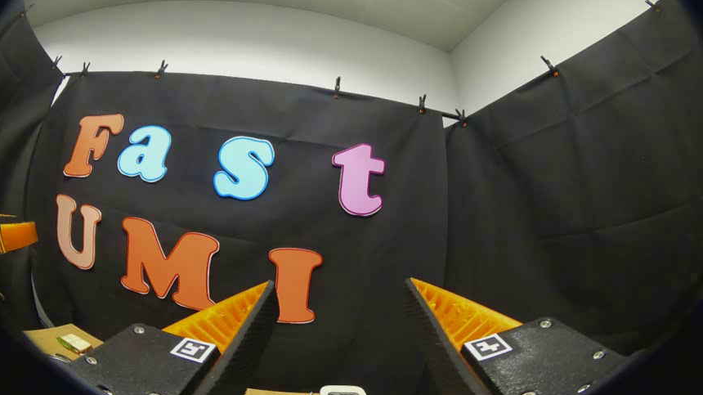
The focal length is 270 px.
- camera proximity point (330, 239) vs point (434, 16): point (330, 239)
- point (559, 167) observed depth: 45.8 cm
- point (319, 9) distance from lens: 118.0 cm
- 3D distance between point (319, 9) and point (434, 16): 71.1 cm
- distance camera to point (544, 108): 49.2 cm
